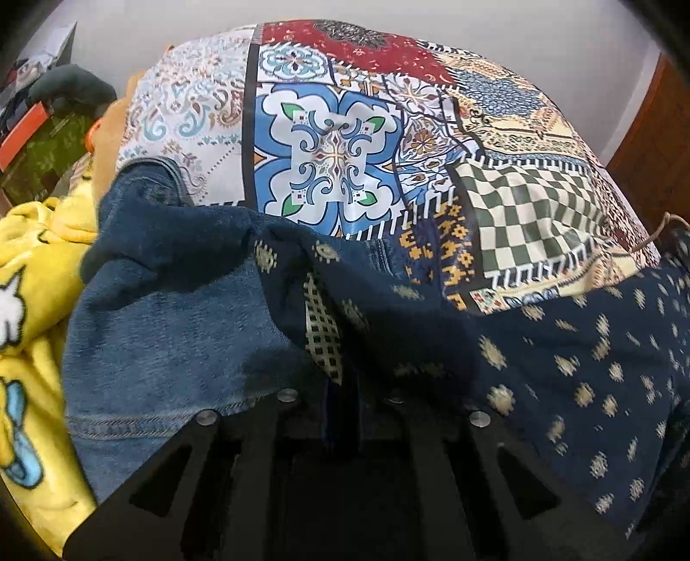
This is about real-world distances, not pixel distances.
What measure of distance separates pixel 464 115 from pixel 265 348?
0.925ft

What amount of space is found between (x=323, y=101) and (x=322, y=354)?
17.8 cm

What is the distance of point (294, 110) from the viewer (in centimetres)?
16.1

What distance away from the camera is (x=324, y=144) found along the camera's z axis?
7.05 inches

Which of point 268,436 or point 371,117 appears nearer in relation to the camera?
point 268,436

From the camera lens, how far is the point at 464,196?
0.160 metres

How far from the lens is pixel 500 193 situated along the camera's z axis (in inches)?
6.23

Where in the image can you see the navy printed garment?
(582, 367)

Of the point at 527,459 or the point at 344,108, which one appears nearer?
the point at 527,459

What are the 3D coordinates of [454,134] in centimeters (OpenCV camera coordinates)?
(10.4, -13.6, 20.9)

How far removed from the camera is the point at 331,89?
0.171 meters

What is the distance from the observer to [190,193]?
142 mm

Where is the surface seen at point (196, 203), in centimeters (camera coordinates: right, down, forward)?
(-9.4, -4.8, 14.5)

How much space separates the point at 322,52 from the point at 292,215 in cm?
17.1

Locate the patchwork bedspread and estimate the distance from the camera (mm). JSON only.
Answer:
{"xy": [327, 146], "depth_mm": 181}

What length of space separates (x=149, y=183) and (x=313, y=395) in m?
0.123

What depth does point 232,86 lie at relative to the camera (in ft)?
0.467

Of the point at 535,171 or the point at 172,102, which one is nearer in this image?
the point at 172,102

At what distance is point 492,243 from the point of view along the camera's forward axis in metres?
0.151

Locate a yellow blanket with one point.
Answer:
(30,268)
